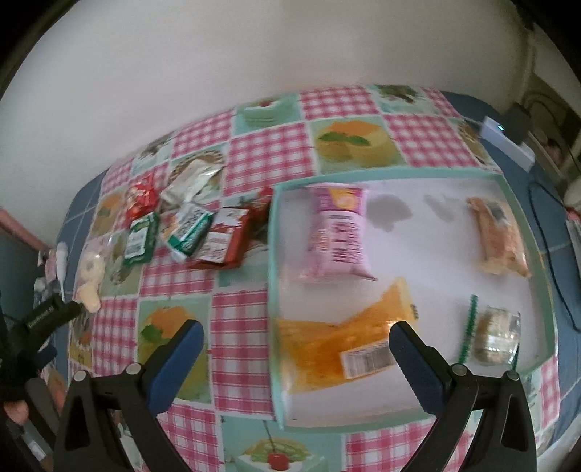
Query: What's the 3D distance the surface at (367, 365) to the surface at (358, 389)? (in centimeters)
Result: 4.6 cm
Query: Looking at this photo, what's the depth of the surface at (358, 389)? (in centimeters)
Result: 15.7 cm
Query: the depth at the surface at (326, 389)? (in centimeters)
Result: 16.2 cm
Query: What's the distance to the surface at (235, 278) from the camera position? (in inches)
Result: 8.8 in
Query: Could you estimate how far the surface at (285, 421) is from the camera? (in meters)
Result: 0.146 m
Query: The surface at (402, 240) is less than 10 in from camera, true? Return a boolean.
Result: true
